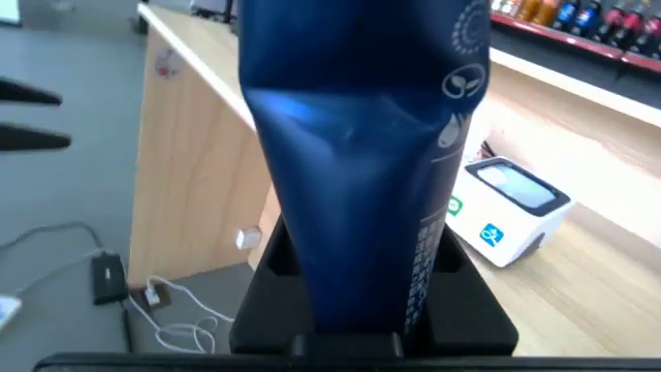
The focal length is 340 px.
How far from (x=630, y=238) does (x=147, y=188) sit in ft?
3.71

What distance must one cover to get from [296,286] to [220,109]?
102.8 centimetres

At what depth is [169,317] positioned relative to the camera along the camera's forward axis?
1.21 metres

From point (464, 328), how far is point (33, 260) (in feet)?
5.75

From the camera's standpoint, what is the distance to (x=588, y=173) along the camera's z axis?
0.58m

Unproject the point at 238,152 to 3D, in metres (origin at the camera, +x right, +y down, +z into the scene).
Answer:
(-0.306, -0.110, 1.144)

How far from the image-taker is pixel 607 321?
0.31 m

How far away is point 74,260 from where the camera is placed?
1370 millimetres

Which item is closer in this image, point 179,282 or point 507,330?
point 507,330

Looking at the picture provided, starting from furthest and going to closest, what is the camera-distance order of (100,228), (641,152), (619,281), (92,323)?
1. (100,228)
2. (92,323)
3. (641,152)
4. (619,281)

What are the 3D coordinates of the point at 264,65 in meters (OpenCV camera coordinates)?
(-0.009, -0.016, 0.047)

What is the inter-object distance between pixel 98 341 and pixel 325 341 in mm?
1391

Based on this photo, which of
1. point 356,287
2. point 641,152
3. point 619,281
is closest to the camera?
point 356,287

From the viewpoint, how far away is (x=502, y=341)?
64 millimetres

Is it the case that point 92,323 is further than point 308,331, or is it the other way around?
point 92,323

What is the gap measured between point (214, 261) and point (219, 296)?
132 millimetres

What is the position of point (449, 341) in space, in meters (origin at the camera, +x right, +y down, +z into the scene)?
(0.022, 0.029, 0.064)

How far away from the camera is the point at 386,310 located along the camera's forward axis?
0.212 feet

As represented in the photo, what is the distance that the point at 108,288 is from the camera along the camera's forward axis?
50.33 inches

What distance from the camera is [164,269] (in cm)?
122.1

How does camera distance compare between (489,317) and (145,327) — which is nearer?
(489,317)

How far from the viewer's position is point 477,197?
12.65 inches

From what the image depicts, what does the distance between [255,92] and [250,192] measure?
49.45 inches
